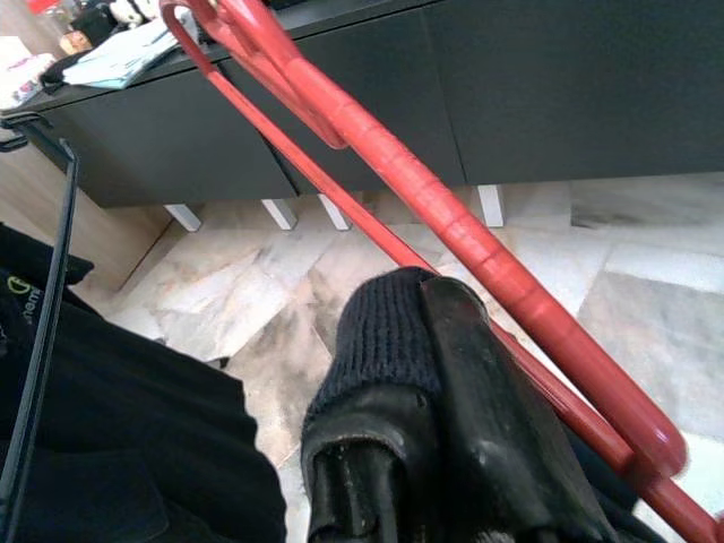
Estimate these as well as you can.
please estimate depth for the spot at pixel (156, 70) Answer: Around 864 mm
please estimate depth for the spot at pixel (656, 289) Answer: Around 783 mm
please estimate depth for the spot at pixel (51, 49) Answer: Around 1252 mm
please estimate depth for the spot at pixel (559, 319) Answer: Around 78 mm
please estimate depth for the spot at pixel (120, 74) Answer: Around 860 mm
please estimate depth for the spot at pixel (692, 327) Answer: Around 721 mm
